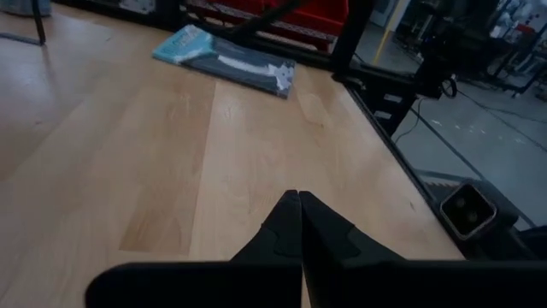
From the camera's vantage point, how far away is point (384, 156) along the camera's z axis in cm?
36.2

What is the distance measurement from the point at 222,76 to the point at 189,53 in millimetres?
74

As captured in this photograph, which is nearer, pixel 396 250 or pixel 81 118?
pixel 396 250

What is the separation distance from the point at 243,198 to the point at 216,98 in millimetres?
173

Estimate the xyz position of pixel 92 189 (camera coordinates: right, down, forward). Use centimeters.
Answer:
(-13.2, 2.4, 19.9)

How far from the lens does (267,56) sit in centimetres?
52.3

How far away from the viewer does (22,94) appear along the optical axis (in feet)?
0.85

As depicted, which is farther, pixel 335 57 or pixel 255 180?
pixel 335 57

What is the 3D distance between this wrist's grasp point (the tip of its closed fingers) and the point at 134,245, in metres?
0.12

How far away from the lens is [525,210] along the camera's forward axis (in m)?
1.96

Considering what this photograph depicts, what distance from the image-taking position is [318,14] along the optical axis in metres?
1.77

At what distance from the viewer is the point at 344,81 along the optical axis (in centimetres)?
56.5

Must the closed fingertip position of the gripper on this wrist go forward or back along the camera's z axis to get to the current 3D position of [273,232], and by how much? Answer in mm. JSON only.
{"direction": "back", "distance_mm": 38}

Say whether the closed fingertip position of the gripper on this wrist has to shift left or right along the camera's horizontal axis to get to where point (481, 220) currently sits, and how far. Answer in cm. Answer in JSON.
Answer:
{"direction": "right", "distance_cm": 17.7}

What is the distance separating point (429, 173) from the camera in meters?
2.00

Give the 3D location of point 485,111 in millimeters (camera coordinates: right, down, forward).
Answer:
(2843, -608, 3720)

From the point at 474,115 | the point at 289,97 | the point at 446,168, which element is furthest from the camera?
the point at 474,115

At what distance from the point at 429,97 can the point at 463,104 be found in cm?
379.5

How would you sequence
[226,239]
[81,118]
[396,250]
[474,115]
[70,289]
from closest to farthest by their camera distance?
[70,289] < [226,239] < [396,250] < [81,118] < [474,115]

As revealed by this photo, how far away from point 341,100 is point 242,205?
32.2 centimetres

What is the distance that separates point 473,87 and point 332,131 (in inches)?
217.92

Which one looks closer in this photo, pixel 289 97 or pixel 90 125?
pixel 90 125

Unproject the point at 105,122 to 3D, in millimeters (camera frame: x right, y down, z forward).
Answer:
(-162, -32, 262)

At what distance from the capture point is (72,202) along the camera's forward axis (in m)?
0.19

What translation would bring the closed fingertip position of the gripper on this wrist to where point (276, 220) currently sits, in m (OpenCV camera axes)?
(-0.010, -0.001, -0.031)

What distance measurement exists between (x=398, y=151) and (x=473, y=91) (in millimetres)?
5227

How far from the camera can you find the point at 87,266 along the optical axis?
15.6 centimetres
